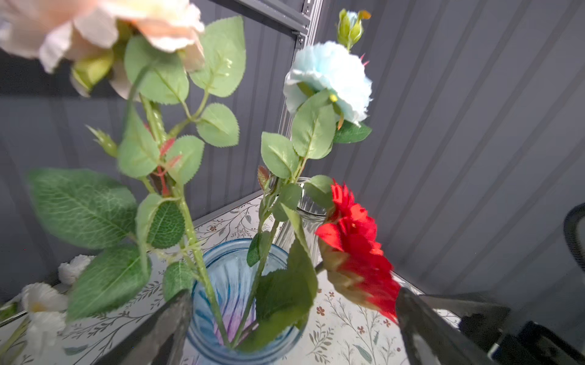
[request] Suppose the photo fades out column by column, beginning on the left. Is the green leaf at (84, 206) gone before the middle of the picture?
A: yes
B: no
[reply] A
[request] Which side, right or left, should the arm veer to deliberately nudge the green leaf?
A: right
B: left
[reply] B
